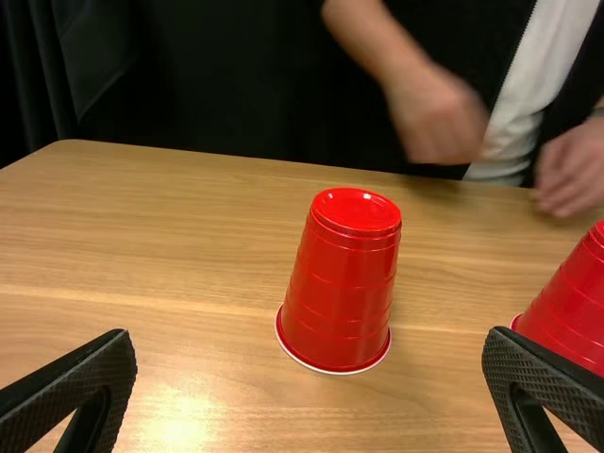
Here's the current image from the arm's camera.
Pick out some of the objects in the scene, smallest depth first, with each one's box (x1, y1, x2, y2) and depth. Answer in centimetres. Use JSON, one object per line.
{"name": "red plastic cup", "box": [276, 188, 401, 374], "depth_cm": 24.6}
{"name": "red plastic cup", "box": [511, 222, 604, 377], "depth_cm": 26.9}
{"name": "black curtain", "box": [0, 0, 330, 163], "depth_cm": 63.2}

